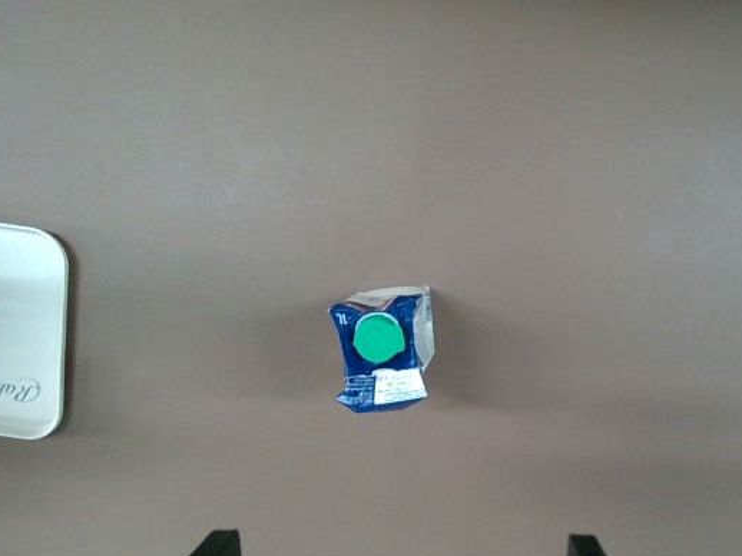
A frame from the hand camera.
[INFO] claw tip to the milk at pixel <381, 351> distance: 8.6in.
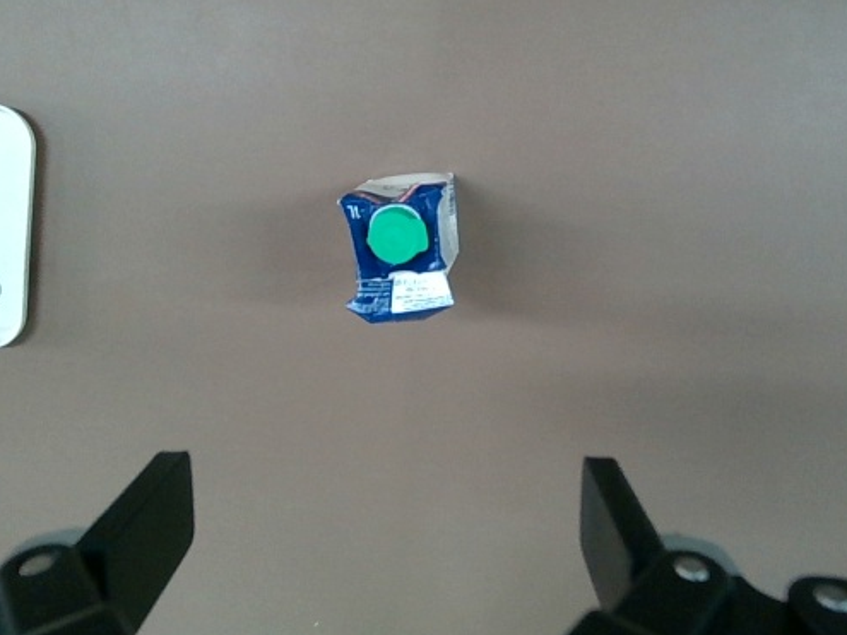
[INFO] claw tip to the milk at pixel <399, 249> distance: 8.6in.
